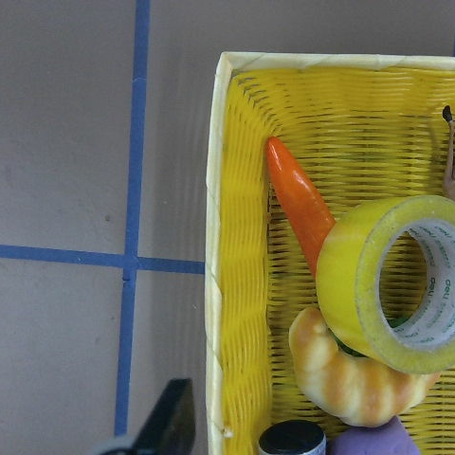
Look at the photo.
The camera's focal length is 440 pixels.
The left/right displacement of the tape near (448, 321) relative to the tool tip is 9.2 centimeters to the right.
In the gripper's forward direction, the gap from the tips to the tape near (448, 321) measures 13.3 centimeters.
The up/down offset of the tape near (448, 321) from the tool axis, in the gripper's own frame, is 2.0 centimeters down.
